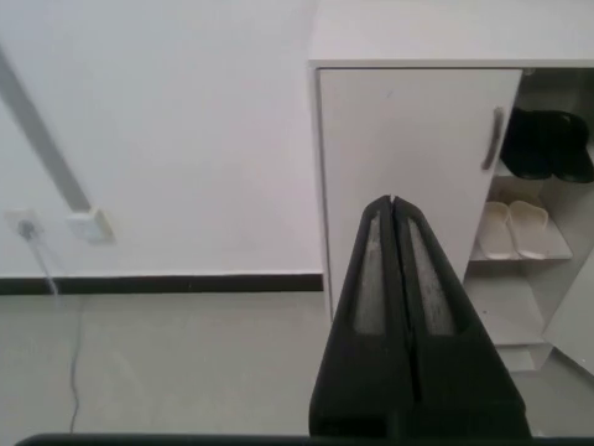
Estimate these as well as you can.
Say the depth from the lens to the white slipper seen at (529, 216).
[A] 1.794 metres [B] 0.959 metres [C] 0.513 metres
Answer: B
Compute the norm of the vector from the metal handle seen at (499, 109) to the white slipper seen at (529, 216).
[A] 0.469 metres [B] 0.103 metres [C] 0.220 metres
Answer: A
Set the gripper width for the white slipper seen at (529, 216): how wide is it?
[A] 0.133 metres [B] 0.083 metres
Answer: B
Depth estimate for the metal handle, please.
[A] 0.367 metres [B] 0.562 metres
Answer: B
